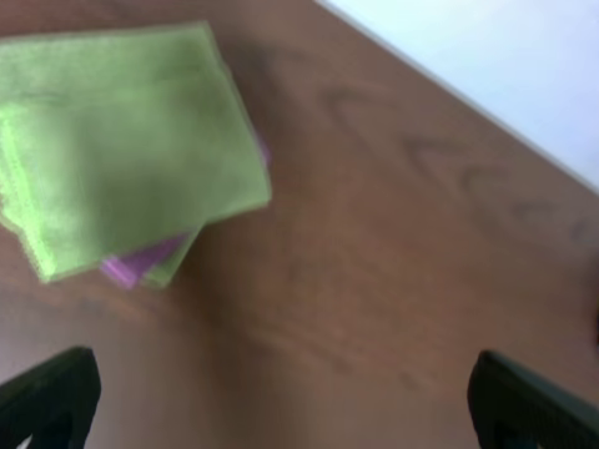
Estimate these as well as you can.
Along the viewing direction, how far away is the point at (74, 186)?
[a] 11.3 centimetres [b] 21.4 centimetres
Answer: [b]
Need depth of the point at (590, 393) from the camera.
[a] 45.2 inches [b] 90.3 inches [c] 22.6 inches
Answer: [c]
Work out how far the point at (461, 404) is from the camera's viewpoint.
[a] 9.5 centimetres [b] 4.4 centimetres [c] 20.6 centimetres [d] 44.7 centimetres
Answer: [d]
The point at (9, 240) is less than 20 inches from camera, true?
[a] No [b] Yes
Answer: [b]
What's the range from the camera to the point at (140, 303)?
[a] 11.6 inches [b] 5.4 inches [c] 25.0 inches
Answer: [a]
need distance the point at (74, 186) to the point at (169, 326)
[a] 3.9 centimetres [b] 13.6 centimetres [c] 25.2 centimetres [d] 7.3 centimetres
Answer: [b]
